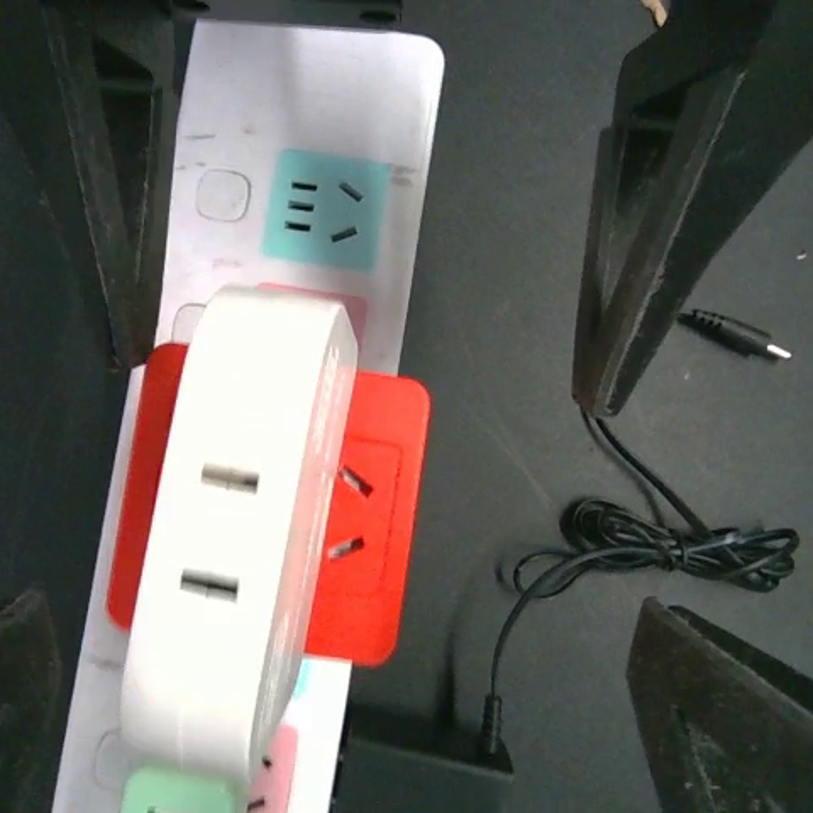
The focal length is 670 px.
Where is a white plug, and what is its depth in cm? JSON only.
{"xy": [227, 585], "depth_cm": 8.3}
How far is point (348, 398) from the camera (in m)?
0.12
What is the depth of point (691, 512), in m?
0.21
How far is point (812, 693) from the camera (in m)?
0.07
